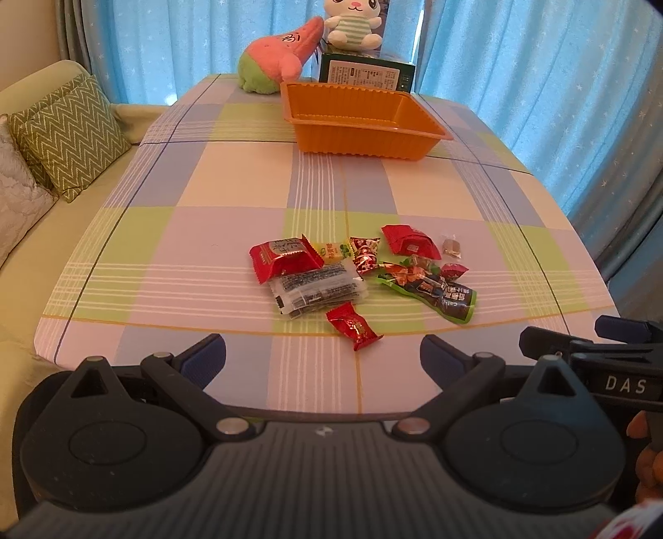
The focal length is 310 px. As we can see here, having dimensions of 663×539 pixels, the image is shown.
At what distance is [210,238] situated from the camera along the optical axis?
0.335 m

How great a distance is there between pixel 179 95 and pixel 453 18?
1059 millimetres

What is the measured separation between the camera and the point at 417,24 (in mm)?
646

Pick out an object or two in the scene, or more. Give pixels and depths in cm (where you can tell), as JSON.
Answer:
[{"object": "lone red candy", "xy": [352, 326], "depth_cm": 26.4}, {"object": "empty orange tray", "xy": [360, 124]}, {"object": "snacks", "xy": [365, 256], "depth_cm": 32.5}, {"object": "checked tablecloth", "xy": [206, 248], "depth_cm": 32.5}]

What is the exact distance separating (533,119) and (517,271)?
2.622ft

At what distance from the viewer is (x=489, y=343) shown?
284mm

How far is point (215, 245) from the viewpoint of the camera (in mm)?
330

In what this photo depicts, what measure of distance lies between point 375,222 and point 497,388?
0.319 meters

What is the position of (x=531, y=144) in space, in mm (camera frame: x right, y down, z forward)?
(739, -417, 857)

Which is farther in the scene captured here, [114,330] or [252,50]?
[252,50]

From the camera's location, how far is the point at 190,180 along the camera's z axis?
39.9cm

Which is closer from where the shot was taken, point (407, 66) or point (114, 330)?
point (114, 330)

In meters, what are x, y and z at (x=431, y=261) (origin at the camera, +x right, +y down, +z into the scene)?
(0.116, -0.001, 0.320)

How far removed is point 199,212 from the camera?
35.9cm

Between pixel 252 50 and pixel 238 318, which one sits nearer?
pixel 238 318

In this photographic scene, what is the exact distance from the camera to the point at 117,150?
94.0 cm

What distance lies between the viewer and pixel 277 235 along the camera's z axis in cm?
35.0

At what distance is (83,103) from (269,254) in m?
1.085
